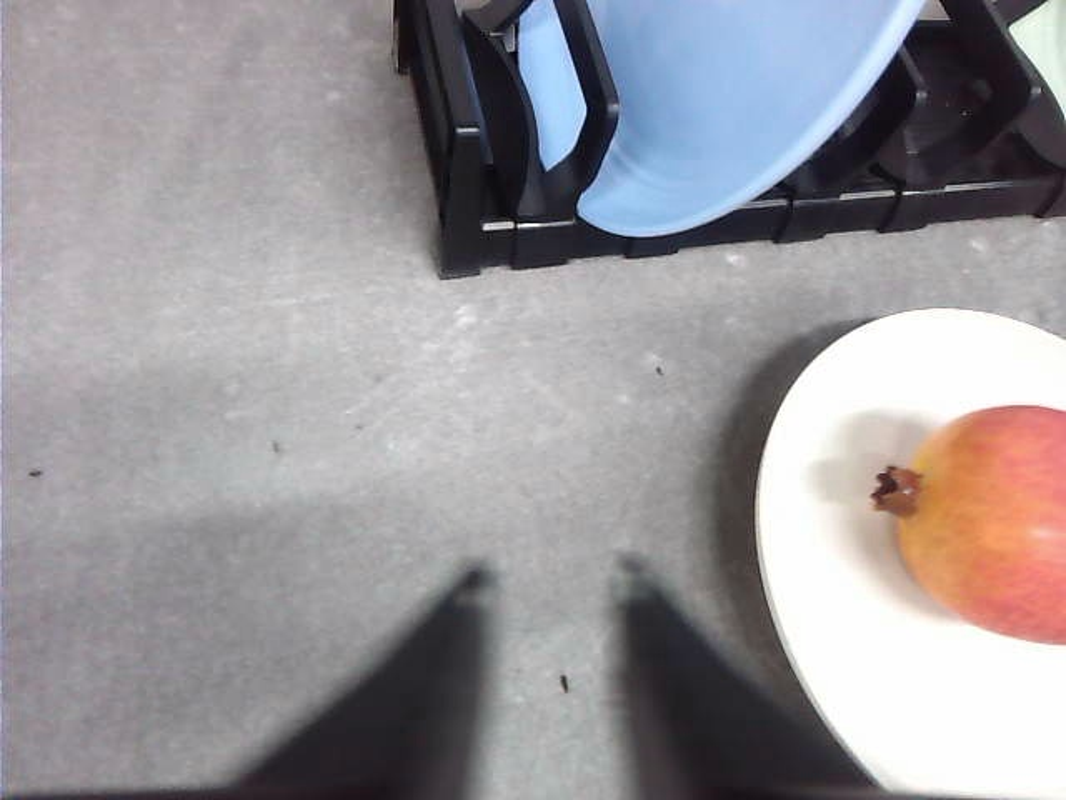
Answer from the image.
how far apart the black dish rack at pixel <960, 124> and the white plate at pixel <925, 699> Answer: 264 millimetres
